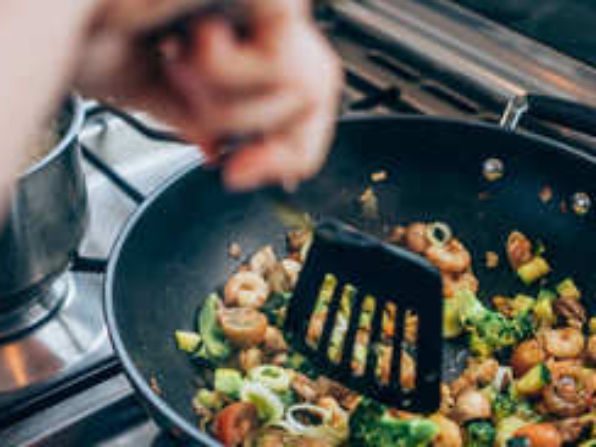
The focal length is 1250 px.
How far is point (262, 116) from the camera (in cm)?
44.9
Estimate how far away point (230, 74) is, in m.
0.442
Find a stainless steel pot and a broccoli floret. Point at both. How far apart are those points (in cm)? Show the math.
Stainless steel pot: at (40, 223), depth ≈ 67.0 cm
Broccoli floret: at (387, 436), depth ≈ 62.1 cm
Gap in the image plane ≈ 21.1 cm
Depth gap = 67.0 − 62.1 = 4.9 cm
Straight-line distance = √(gap in the image plane² + depth gap²) = √(21.1² + 4.9²) = 21.7 cm
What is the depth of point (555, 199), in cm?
76.2
